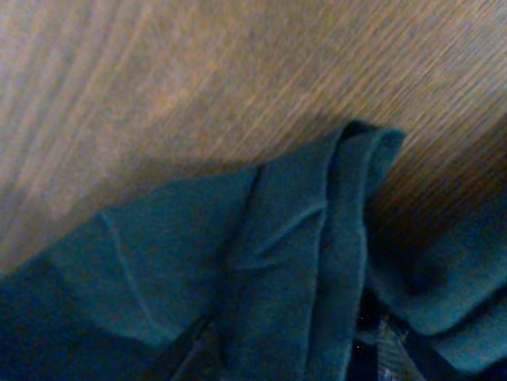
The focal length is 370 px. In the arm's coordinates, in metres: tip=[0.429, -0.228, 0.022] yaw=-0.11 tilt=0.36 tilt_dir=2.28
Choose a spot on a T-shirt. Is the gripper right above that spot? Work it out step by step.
T-shirt: at (300, 258)
Where the gripper would land: (297, 333)
Offset right in the picture: about -0.001 m
Offset up in the picture: about 0.018 m
Picture right, in the arm's axes = (cos(yaw), sin(yaw)) = (cos(-0.11), sin(-0.11)) = (0.994, -0.110)
Picture up, in the arm's axes = (-sin(yaw), cos(yaw)) = (0.110, 0.994)
Move = offset right * picture right + offset up * picture up = -0.001 * (0.994, -0.110) + 0.018 * (0.110, 0.994) = (0.001, 0.018) m
Goal = tip + move = (0.429, -0.228) + (0.001, 0.018) = (0.430, -0.210) m
Distance to move = sqrt(0.001^2 + 0.018^2) = 0.018 m
Lined up (within 0.02 m)? 0.018 < 0.02, so yes
